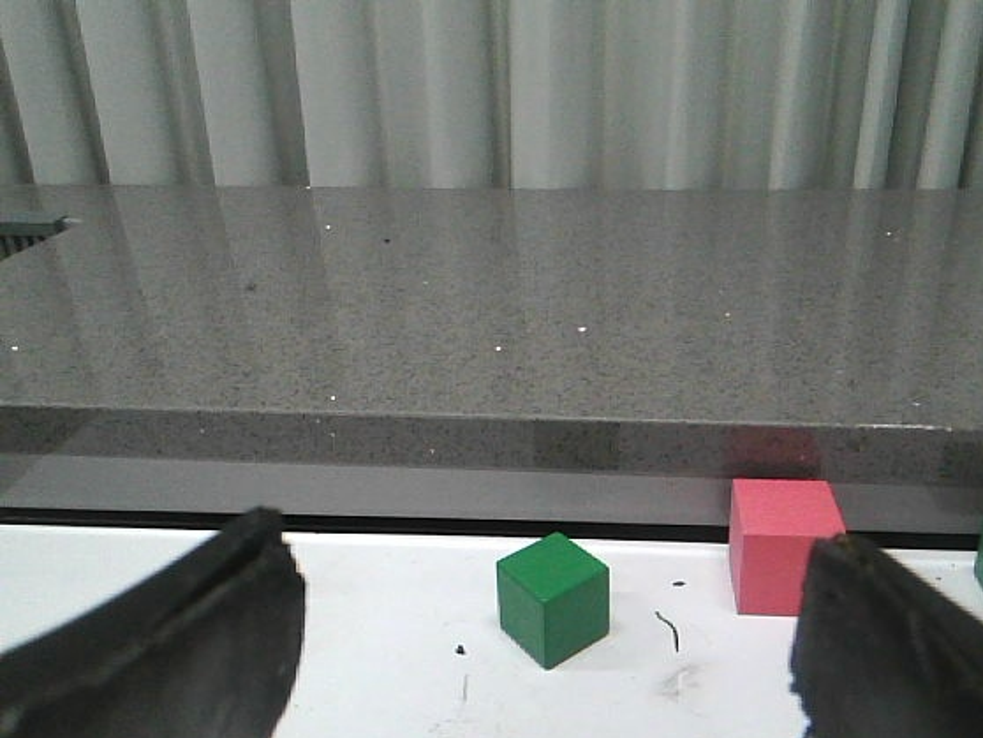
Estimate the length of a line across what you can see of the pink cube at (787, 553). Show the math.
Actual span ≈ 8.1 cm
Opposite edges: (787, 481), (787, 615)
Apparent span = 615 - 481 = 134 px
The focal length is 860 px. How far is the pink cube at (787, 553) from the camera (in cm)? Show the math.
Distance = focal length × actual span / apparent span = 860 × 8.1 / 134 = 52.0 cm
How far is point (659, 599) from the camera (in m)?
0.543
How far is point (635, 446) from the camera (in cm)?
56.7
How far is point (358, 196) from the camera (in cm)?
112.3
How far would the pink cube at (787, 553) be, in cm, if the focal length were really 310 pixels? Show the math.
Distance = focal length × actual span / apparent span = 310 × 8.1 / 134 = 18.7 cm
